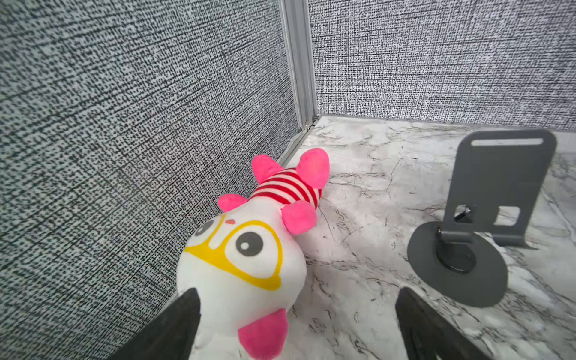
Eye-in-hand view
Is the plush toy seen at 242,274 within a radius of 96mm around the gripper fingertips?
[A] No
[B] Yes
B
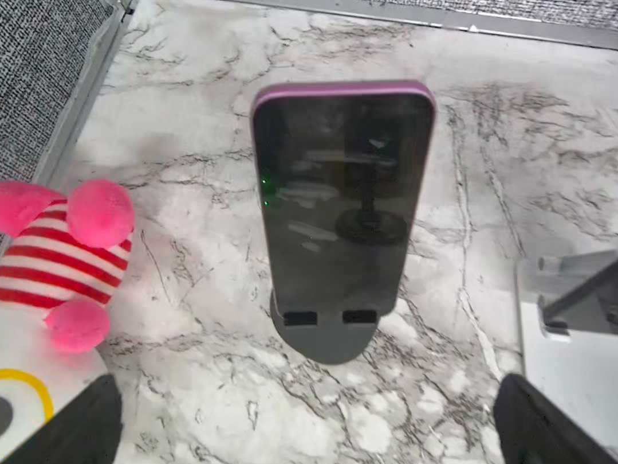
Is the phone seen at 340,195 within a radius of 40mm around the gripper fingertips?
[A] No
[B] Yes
A
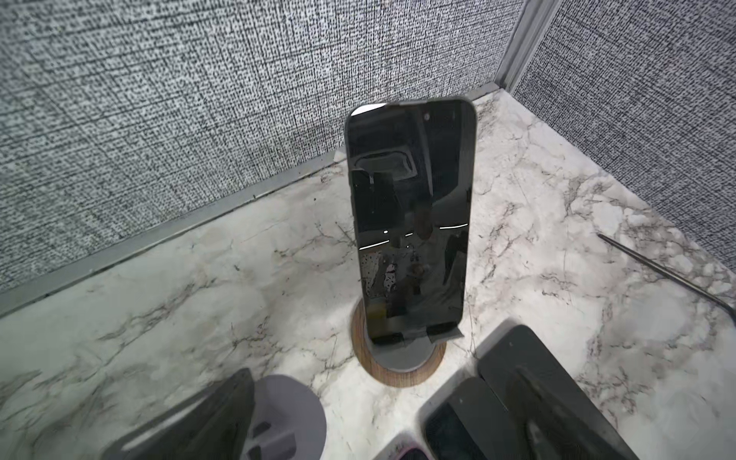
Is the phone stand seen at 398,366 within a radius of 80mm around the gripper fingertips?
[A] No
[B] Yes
A
